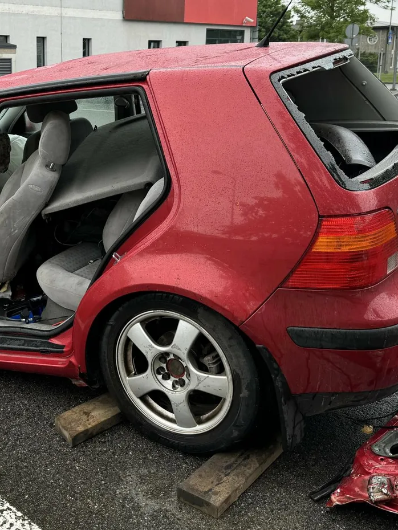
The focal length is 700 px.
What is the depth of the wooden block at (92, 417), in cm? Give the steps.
Edges: (58, 432), (116, 403)
Physical span ≈ 30.0 cm
Span in pixels = √((116 - 58)² + (432 - 403)²) = 65 px
Distance from the camera = focal length × physical span / span in pixels = 700 × 30.0 / 65 = 323.1 cm
